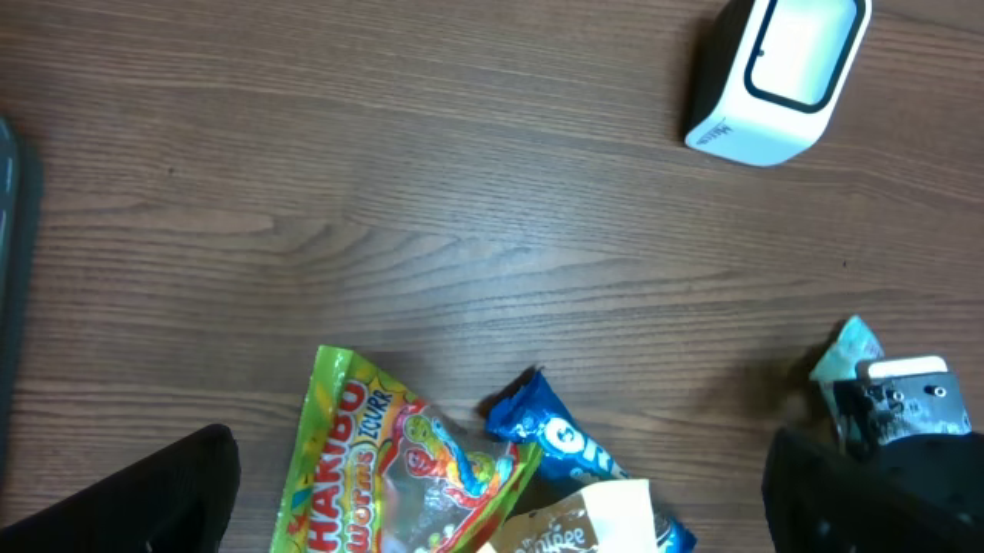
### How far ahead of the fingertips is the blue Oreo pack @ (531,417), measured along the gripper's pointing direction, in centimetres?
20 centimetres

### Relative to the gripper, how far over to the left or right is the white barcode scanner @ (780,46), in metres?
right by 0.20 metres

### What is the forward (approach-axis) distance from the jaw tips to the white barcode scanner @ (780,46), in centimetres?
32 centimetres

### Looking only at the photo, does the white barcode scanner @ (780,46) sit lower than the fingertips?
no

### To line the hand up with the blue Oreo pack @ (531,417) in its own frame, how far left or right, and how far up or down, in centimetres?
right by 3 centimetres / down by 17 centimetres

